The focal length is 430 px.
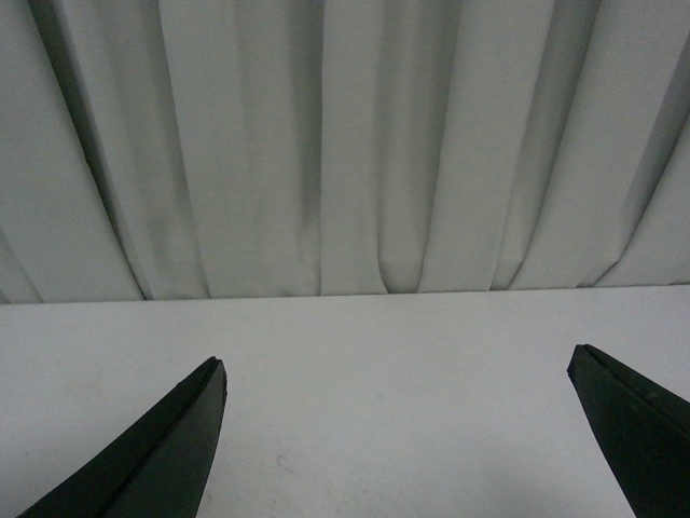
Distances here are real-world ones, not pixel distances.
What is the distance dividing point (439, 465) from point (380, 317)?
0.205 meters

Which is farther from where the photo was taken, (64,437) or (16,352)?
(16,352)

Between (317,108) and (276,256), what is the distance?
18.4 cm

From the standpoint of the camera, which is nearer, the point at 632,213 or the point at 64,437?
the point at 64,437

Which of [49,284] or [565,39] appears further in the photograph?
[49,284]

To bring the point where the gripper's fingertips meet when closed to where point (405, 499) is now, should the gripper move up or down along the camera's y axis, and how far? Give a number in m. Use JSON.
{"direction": "down", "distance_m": 0.165}

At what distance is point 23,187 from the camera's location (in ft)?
1.507

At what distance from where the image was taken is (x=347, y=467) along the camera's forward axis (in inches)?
14.33

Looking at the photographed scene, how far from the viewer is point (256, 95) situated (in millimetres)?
409

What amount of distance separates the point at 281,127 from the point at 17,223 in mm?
330

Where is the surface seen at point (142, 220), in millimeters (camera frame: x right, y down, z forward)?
(-233, -50, 492)

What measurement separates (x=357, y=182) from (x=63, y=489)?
16.19 inches

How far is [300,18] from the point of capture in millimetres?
382

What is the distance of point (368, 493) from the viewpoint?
34.4cm

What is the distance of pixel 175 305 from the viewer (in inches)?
22.15

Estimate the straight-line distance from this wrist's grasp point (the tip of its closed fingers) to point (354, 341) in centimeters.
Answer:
40.7

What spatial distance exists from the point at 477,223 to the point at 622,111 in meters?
0.174

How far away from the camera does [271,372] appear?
0.461m

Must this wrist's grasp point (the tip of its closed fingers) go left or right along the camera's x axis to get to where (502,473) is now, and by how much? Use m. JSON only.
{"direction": "right", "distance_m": 0.125}

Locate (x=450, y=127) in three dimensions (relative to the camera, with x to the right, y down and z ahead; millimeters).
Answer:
(103, -134, 420)

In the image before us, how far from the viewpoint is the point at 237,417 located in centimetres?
41.1

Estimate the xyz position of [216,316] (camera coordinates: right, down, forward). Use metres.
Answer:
(-0.163, 0.066, 0.542)

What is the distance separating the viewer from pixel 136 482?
0.224ft

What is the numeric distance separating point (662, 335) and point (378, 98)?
17.06 inches

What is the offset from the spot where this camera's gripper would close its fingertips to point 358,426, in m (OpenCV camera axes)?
(0.004, 0.130, 0.300)
